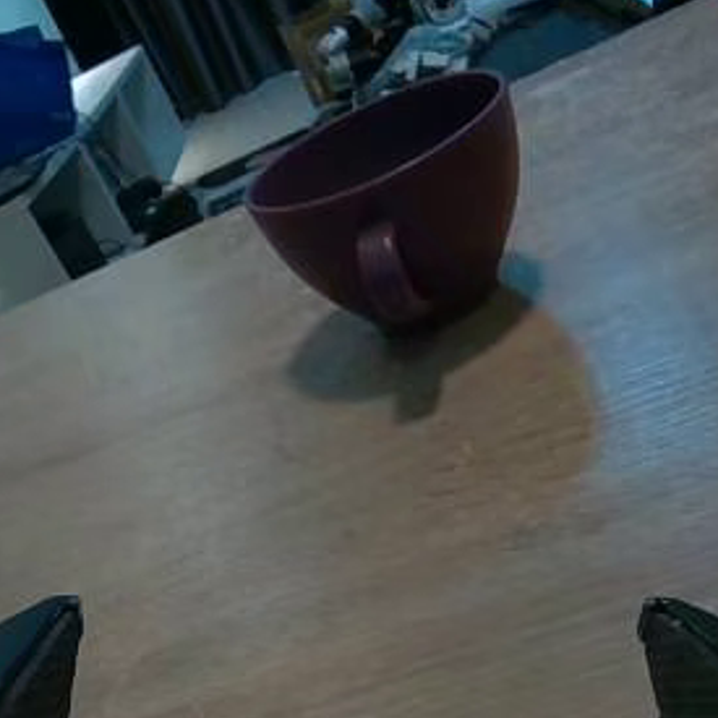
How much is the width of the dark red ceramic cup (cm)? Roughly is fine. I'd put it at 8 cm.
Along the viewing direction, how far away is the dark red ceramic cup (cm)? Roughly is fine. Roughly 33 cm from the viewpoint.
